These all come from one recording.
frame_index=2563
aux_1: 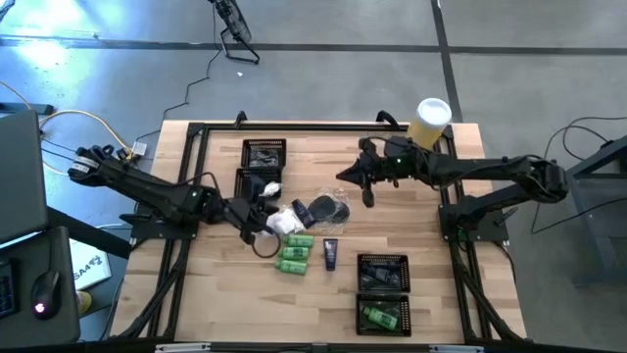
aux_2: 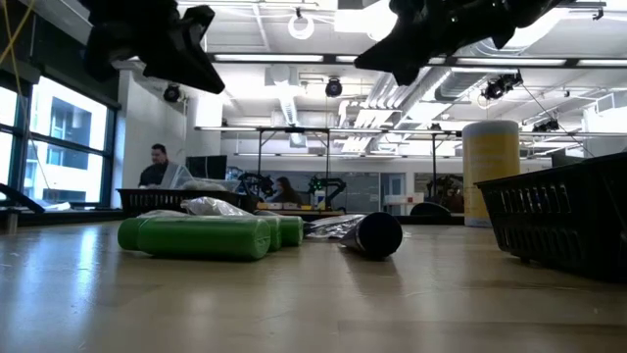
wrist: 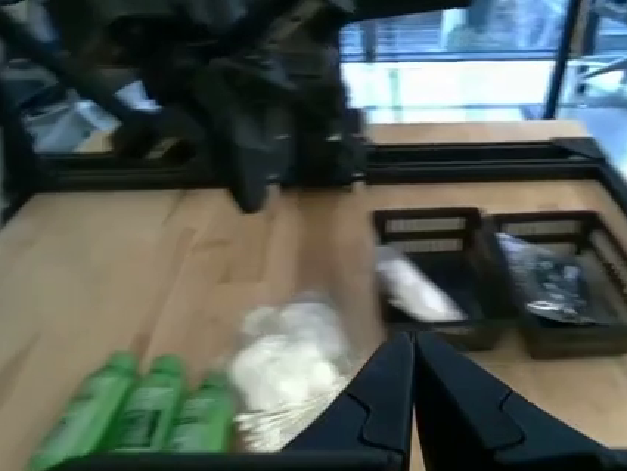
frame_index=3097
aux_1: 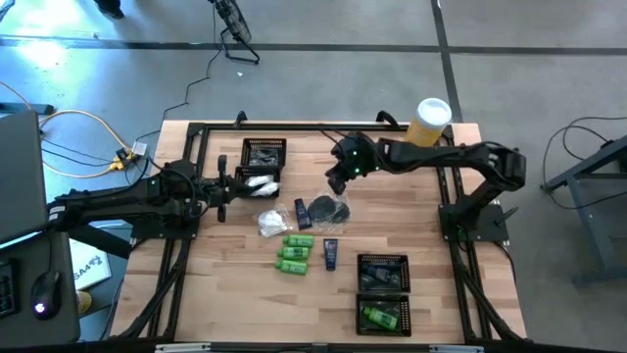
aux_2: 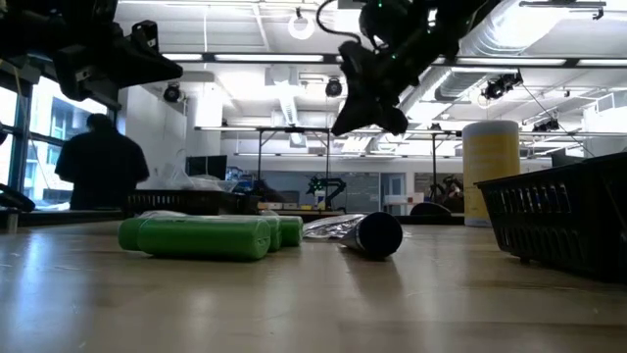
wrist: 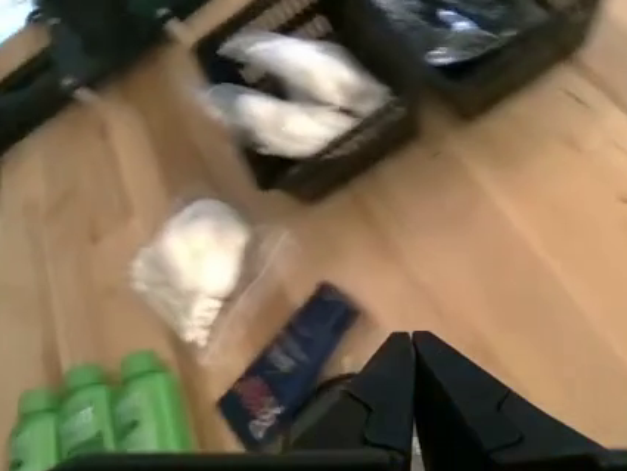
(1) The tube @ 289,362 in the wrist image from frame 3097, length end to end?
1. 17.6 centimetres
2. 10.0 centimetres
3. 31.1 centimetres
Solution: 2
